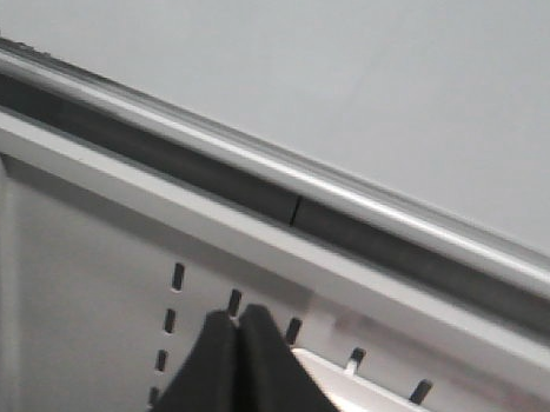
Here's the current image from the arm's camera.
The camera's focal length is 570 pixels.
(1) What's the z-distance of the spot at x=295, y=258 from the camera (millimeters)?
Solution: 315 mm
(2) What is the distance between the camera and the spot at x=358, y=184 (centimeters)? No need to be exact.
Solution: 29 cm
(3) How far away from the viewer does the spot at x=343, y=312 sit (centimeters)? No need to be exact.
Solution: 34 cm
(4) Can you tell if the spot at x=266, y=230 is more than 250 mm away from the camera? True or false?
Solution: true
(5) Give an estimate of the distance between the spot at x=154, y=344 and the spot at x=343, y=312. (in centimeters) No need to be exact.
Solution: 15 cm
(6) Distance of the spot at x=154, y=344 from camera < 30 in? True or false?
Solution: true
